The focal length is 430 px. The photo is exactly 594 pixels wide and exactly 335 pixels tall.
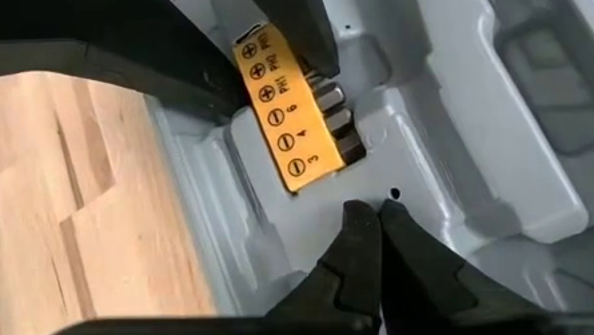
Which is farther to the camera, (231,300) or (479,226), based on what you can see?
(231,300)

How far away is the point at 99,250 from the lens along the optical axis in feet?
0.51

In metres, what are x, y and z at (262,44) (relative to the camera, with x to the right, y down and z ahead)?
(-0.009, -0.033, 0.117)

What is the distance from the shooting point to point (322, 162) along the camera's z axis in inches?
4.19

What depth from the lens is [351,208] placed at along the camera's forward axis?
3.96 inches

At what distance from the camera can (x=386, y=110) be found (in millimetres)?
98

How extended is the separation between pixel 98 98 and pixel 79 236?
4.9cm

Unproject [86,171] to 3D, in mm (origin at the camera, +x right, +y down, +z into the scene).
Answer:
(-72, 1, 157)

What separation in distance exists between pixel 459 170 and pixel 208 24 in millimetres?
82

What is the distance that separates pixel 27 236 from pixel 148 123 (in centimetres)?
7.6

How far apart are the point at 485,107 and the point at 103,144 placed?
0.401 feet

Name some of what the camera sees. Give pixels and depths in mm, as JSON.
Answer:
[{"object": "moulded insert", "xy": [315, 199], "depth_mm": 110}]

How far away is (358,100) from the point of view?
0.344 ft

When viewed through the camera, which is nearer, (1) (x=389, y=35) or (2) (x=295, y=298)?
(2) (x=295, y=298)

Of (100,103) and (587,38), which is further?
(100,103)

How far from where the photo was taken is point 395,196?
0.329 ft

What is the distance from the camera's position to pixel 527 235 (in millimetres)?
85

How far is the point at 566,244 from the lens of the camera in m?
0.09
